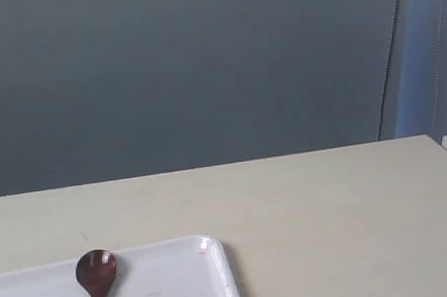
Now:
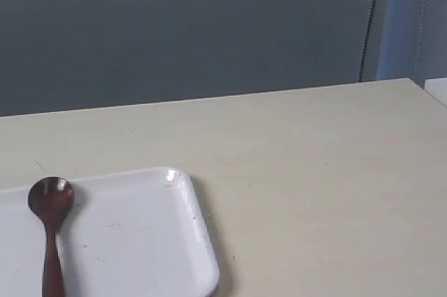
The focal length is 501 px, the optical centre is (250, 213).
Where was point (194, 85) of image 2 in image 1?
[222, 148]
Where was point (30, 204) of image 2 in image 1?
[77, 277]
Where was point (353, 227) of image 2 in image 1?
[379, 290]
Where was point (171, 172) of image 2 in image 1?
[204, 240]
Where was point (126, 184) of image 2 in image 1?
[164, 253]
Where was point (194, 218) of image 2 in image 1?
[228, 285]
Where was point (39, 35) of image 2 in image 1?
[79, 111]
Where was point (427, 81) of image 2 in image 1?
[444, 138]
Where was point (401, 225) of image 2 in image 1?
[425, 286]
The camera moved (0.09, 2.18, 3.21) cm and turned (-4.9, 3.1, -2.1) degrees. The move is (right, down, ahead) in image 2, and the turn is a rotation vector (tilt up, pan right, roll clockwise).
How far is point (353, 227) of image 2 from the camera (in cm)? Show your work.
In image 1: (379, 290)
Lens distortion: small
Without the rotation = (379, 290) rotated by (4.9, -3.1, 2.1) degrees = (347, 250)
Parallax in y = 250 − 227 = 23 px
Pixels from centre = 250 − 213 = 37 px
Depth = (focal length × move down − pixels from centre × move ahead) / parallax = (501 × 2.18 − 37 × 3.21) / 23 = (1092.18 − 118.77) / 23 = 973.41 / 23 = 42.3 cm
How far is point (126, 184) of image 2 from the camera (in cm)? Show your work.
In image 1: (164, 253)
Lens distortion: small
Without the rotation = (164, 253) rotated by (4.9, -3.1, 2.1) degrees = (135, 207)
Parallax in y = 207 − 184 = 23 px
Pixels from centre = 207 − 213 = -6 px
Depth = (focal length × move down − pixels from centre × move ahead) / parallax = (501 × 2.18 − (-6) × 3.21) / 23 = (1092.18 − (-19.26)) / 23 = 1111.44 / 23 = 48.3 cm
